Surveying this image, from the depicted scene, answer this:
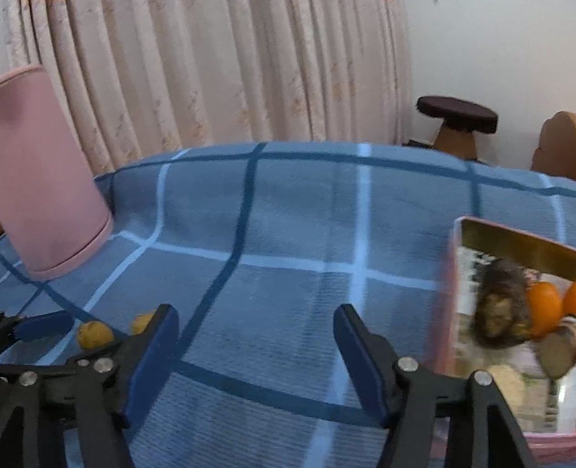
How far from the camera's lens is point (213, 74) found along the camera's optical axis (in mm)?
939

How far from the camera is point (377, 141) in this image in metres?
1.950

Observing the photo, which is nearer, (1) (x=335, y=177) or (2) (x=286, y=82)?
(1) (x=335, y=177)

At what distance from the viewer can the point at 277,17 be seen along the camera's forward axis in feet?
3.068

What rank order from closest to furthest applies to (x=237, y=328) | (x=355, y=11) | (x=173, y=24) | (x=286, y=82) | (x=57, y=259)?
(x=237, y=328) → (x=57, y=259) → (x=173, y=24) → (x=286, y=82) → (x=355, y=11)

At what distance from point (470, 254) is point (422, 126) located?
2.417 m

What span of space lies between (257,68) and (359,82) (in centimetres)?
83.2

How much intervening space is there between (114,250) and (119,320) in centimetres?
10.2

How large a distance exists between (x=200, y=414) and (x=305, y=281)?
0.117 meters

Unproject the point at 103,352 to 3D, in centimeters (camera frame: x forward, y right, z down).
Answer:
(14.0, -11.7, 7.8)

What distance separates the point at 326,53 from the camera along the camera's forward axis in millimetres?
1252

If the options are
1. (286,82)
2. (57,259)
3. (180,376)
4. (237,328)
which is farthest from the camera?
(286,82)

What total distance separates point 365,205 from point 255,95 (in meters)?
1.060

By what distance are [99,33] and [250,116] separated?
2.361 ft

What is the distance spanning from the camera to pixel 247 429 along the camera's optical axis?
0.120 metres

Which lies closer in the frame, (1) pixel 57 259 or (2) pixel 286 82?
(1) pixel 57 259

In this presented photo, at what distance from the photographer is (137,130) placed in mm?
806

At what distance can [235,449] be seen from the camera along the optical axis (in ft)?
0.362

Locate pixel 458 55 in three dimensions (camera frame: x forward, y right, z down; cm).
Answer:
(159.3, 141.8, -140.3)

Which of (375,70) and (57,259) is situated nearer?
(57,259)

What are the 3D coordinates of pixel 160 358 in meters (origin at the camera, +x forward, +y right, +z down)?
(0.085, -0.044, 0.045)

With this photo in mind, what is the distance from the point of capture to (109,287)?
0.211m

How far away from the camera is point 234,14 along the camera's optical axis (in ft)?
2.835
